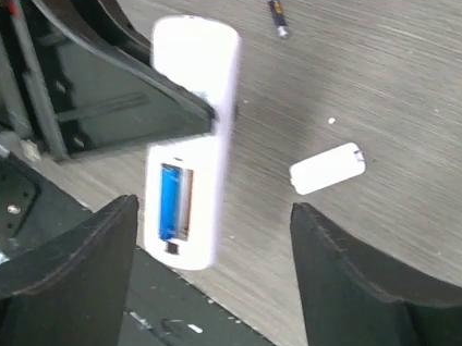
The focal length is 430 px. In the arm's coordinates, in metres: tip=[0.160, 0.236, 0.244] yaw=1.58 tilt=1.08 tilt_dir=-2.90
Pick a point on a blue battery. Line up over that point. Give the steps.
Blue battery: at (170, 204)
Spot straight below the gripper: (323, 219)
Error right in the picture ≈ -0.057 m
Error up in the picture ≈ 0.006 m
Picture right, in the arm's axes = (cos(yaw), sin(yaw)) = (cos(1.58), sin(1.58)) = (-0.009, 1.000)
Picture up, in the arm's axes = (-sin(yaw), cos(yaw)) = (-1.000, -0.009)
Move = error right × picture right + error up × picture up = -0.057 × (-0.009, 1.000) + 0.006 × (-1.000, -0.009) = (-0.005, -0.057) m
New position = tip + move = (0.160, 0.236) + (-0.005, -0.057) = (0.155, 0.179) m
Length of the move = √((-0.005)² + (-0.057)²) = 0.057 m
Lined up before moving (within 0.02 m)? 0.057 ≥ 0.02, so no
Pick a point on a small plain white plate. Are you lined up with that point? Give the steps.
Small plain white plate: at (328, 170)
Spot straight below the gripper: (323, 219)
Error right in the picture ≈ 0.005 m
Error up in the picture ≈ 0.040 m
Picture right, in the arm's axes = (cos(yaw), sin(yaw)) = (cos(1.58), sin(1.58)) = (-0.009, 1.000)
Picture up, in the arm's axes = (-sin(yaw), cos(yaw)) = (-1.000, -0.009)
Move = error right × picture right + error up × picture up = 0.005 × (-0.009, 1.000) + 0.040 × (-1.000, -0.009) = (-0.040, 0.005) m
New position = tip + move = (0.160, 0.236) + (-0.040, 0.005) = (0.120, 0.241) m
Length of the move = √((-0.040)² + 0.005²) = 0.040 m
Lined up (within 0.02 m)? 0.040 ≥ 0.02, so no
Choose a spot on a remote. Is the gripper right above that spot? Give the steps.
Remote: at (195, 83)
Spot straight below the gripper: (323, 219)
Error right in the picture ≈ -0.029 m
Error up in the picture ≈ 0.063 m
Picture right, in the arm's axes = (cos(yaw), sin(yaw)) = (cos(1.58), sin(1.58)) = (-0.009, 1.000)
Picture up, in the arm's axes = (-sin(yaw), cos(yaw)) = (-1.000, -0.009)
Move = error right × picture right + error up × picture up = -0.029 × (-0.009, 1.000) + 0.063 × (-1.000, -0.009) = (-0.063, -0.030) m
New position = tip + move = (0.160, 0.236) + (-0.063, -0.030) = (0.097, 0.206) m
Length of the move = √((-0.063)² + (-0.030)²) = 0.070 m
Lined up (within 0.02 m)? 0.070 ≥ 0.02, so no
